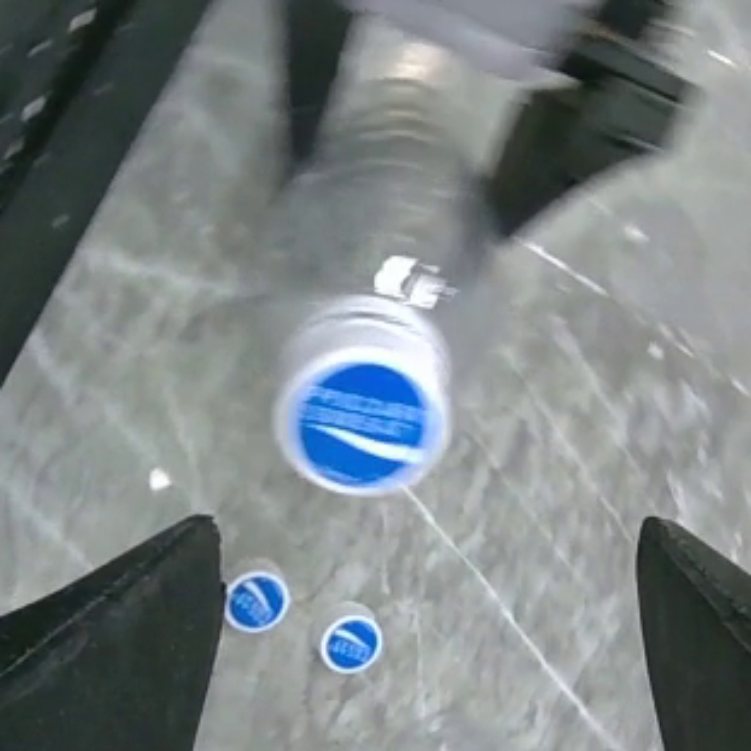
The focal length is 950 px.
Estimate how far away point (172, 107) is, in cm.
37.5
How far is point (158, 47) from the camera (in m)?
0.37
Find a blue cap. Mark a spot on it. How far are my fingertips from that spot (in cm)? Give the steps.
Where the fingertips would meet: at (425, 542), depth ≈ 14.9 cm
Blue cap: at (257, 604), depth ≈ 41.8 cm
Ahead = object depth - fingertip depth = 41.8 - 14.9 = 26.9 cm
Right of the fingertips ≈ -8.4 cm
Down from the fingertips ≈ 6.1 cm
Total distance = sqrt(ahead^2 + right^2 + down^2) = sqrt(26.9^2 + (-8.4)^2 + 6.1^2) = 28.8 cm
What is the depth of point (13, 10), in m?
0.35
